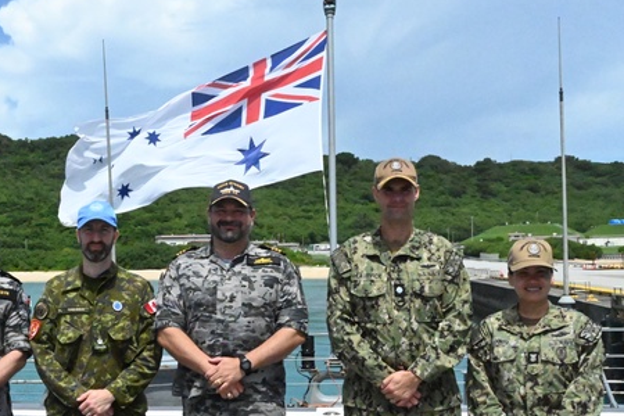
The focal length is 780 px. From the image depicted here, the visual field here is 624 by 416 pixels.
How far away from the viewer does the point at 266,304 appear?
2.73m

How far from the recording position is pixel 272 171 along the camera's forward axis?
863 cm

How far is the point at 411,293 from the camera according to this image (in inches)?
107

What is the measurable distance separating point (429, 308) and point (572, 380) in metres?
0.50

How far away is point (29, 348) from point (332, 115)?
5.75 m

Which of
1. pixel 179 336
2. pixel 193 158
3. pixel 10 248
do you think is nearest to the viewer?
pixel 179 336

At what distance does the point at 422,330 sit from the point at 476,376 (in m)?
0.24

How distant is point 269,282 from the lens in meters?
2.76

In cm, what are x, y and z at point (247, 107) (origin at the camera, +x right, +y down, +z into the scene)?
(-75, -113, 904)

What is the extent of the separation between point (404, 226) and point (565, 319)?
60cm

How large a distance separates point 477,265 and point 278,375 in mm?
45277

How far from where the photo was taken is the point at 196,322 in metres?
2.71

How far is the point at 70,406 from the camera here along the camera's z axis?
2.60 meters

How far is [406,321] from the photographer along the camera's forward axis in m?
2.69

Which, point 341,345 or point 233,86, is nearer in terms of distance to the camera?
point 341,345

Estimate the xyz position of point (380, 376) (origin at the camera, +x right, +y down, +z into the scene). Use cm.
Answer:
(23, 56, 261)

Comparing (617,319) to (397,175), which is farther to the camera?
(617,319)

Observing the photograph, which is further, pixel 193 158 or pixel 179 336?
pixel 193 158

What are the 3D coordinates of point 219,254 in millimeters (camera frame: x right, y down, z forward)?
(-331, 166, 2791)

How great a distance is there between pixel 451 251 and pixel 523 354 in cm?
43

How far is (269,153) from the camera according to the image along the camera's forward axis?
8834 millimetres

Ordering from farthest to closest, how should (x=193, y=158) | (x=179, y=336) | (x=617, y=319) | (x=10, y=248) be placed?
(x=10, y=248), (x=617, y=319), (x=193, y=158), (x=179, y=336)

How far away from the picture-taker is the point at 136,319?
2714 mm
